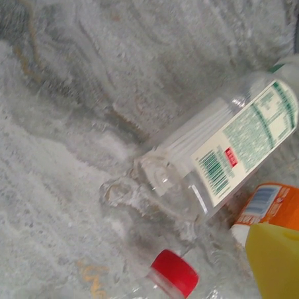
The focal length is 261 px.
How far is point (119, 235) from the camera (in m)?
0.206
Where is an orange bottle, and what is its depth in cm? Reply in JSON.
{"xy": [282, 203], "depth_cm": 21.2}
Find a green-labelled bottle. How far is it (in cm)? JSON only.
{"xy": [229, 147], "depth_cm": 16.7}
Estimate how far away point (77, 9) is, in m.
0.200
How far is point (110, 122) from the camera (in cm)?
20.7
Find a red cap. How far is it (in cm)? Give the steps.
Pixel: (173, 272)
Endpoints: (168, 281), (184, 262)
Apparent size = √((184 − 168)² + (281 − 262)²) = 25 px
Actual size ≈ 1.7 cm
Depth = focal length × actual size / apparent size = 261 × 1.7 / 25 = 17.7 cm
